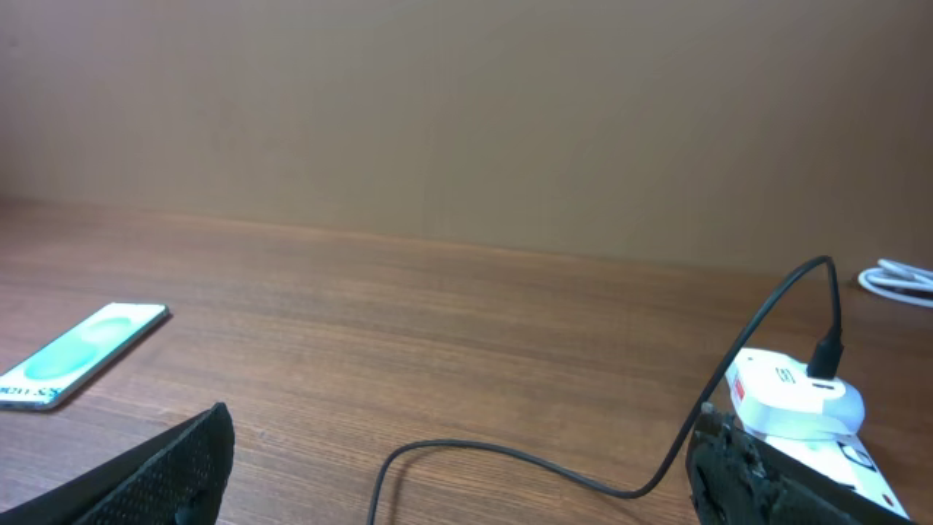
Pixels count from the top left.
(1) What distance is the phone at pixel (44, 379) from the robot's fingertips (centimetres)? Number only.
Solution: 44.3
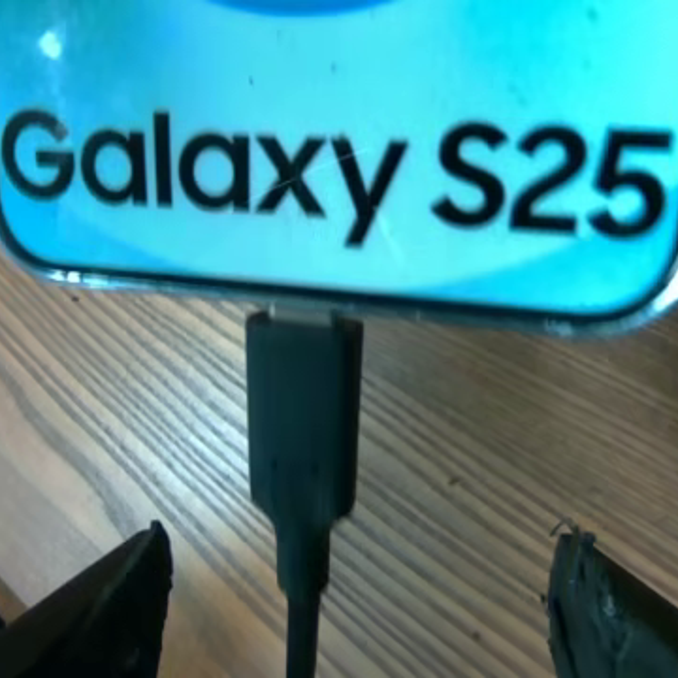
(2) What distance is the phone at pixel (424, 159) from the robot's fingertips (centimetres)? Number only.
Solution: 6.6
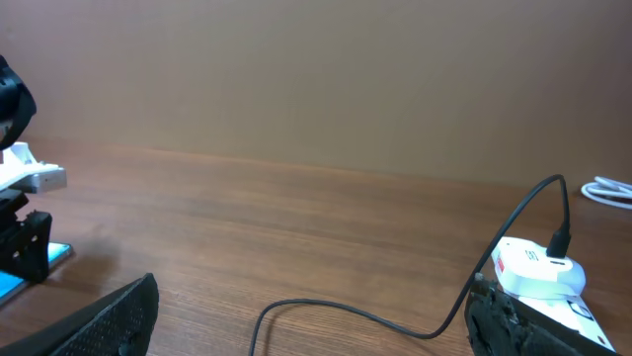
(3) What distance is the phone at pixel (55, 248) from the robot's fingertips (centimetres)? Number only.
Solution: 43.8
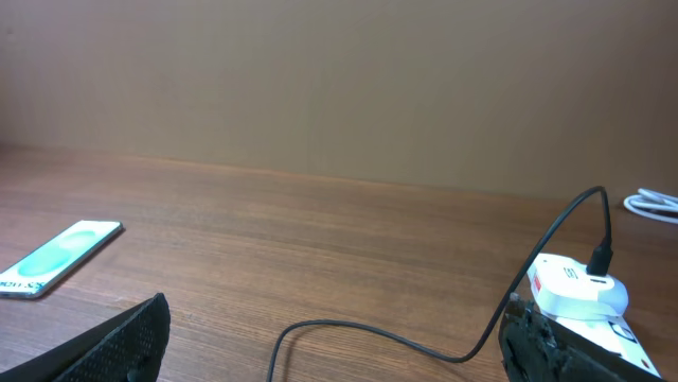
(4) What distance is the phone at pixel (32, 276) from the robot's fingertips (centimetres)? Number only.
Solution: 44.3
